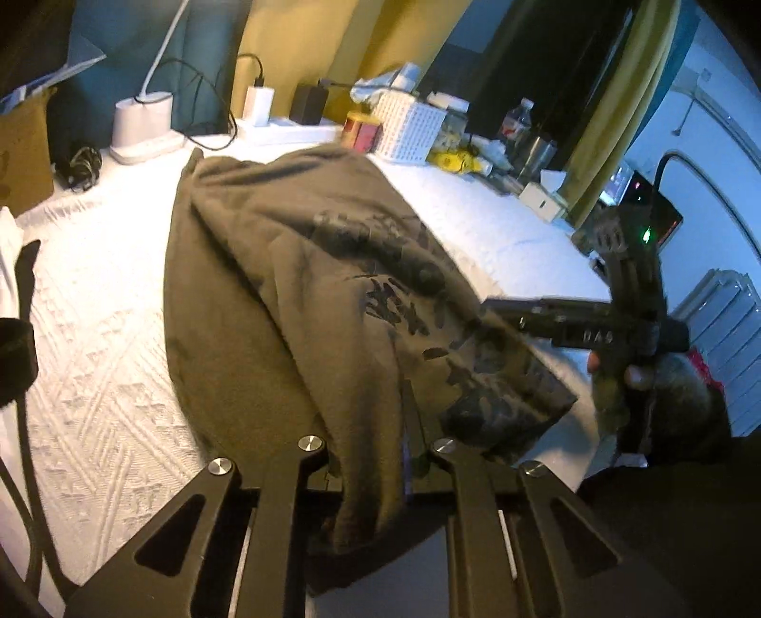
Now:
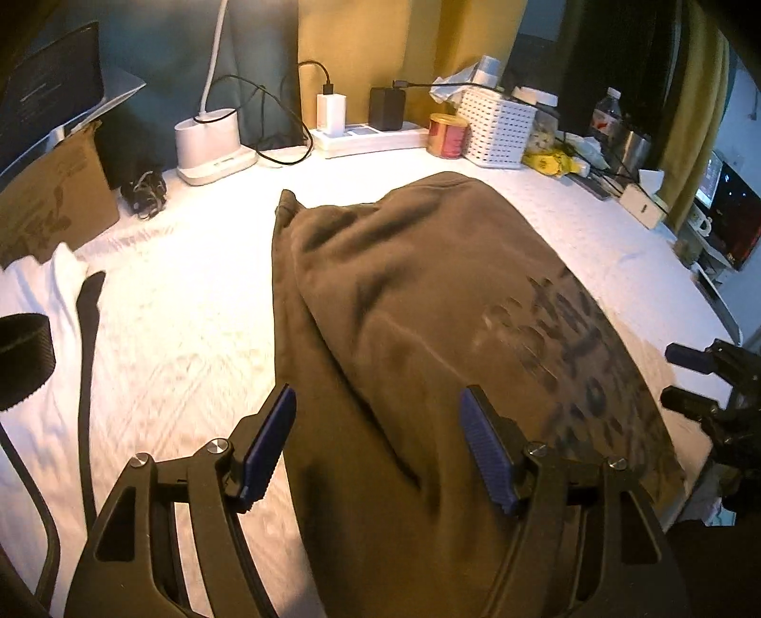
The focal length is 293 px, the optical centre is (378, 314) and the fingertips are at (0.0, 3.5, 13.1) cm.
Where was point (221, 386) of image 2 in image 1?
[156, 336]
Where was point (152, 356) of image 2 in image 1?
[87, 315]
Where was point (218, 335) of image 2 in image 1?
[151, 292]
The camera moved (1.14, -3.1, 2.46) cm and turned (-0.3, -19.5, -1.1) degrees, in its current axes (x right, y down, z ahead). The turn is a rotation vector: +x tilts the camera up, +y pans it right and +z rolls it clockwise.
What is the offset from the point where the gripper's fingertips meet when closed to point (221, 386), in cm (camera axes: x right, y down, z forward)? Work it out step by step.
Same point in image 1: (156, 336)
Lens distortion: too large to triangulate
Depth ~ 14.5 cm
Right of the camera ~ -8.9 cm
Down from the camera ~ 4.1 cm
From the fingertips = (right, down, depth) - fingertips = (-8.9, 4.1, 14.5) - (0.0, 3.5, 13.1) = (-8.9, 0.6, 1.4) cm
Between the fingers? no
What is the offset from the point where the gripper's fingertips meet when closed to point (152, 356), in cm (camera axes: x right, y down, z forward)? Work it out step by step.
Same point in image 1: (87, 315)
Lens distortion: too large to triangulate
Depth ~ 14.7 cm
Right of the camera ~ -14.8 cm
Down from the camera ~ 2.7 cm
From the fingertips = (right, down, depth) - fingertips = (-14.8, 2.7, 14.7) - (0.0, 3.5, 13.1) = (-14.8, -0.8, 1.6) cm
Between the fingers? no
